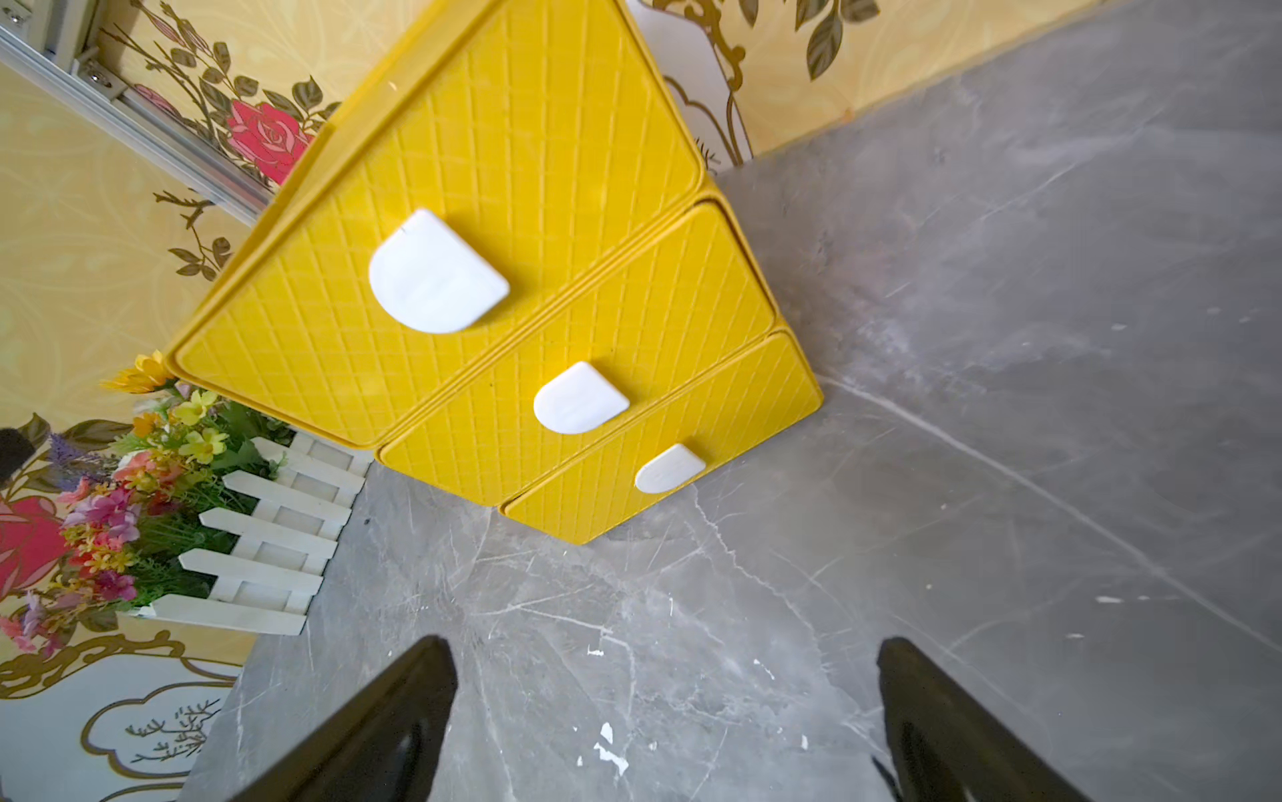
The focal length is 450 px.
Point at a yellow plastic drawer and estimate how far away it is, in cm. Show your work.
Location: (758, 393)
Edges: (536, 528), (806, 364)
Span in the image = sqrt((806 - 536)**2 + (528 - 364)**2) = 316 px
True span ~ 18.0 cm
Depth = focal length * true span / span in the image = 450 * 18.0 / 316 = 25.6 cm
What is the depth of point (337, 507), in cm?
50.6
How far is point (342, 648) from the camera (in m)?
0.401
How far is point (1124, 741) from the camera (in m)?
0.149
